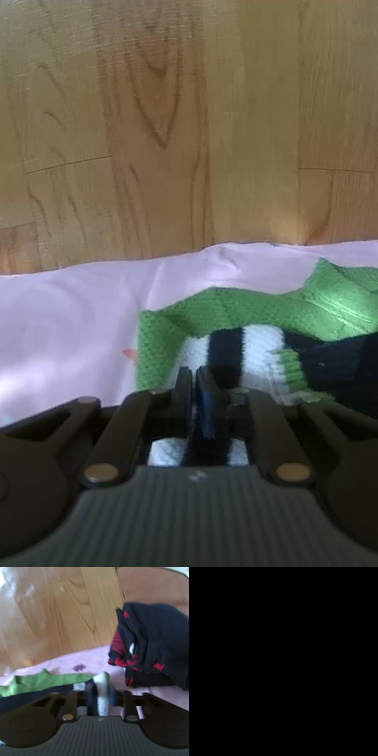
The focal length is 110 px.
- How far is pixel (50, 627) from where the picture was taken? A rough figure will do. Spell it out.
- Thirty-two centimetres.
- How far is the brown cushion @ (152, 585) from where the picture was taken? A rough figure will do. Spell it out.
- Twenty-five centimetres.
- How far is pixel (147, 588) from where the picture was taken? A rough figure will do. Spell it out.
- Twenty-six centimetres.
- How far is pixel (145, 585) from where the picture was taken? A rough figure will do. Spell it out.
- Twenty-five centimetres.
- How far is pixel (148, 622) from where the picture was taken? A rough figure will do. Spell it out.
- Nineteen centimetres.
- How far is pixel (180, 693) from where the picture was taken? A rough figure will do. Spell it out.
- Fourteen centimetres.
- Please report the distance between the lens and pixel (83, 574). A rough figure will do. Spell it out.
- Twenty-four centimetres.
- How far from the camera would you say pixel (35, 623) is? A rough figure will do. Spell it out.
- Thirty-one centimetres.
